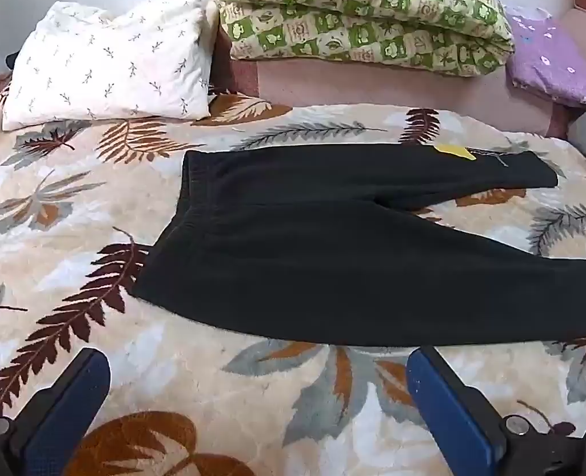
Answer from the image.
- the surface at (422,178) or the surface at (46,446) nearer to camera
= surface at (46,446)
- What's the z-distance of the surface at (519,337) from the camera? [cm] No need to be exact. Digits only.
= 25
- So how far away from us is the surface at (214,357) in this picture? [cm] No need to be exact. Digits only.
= 23
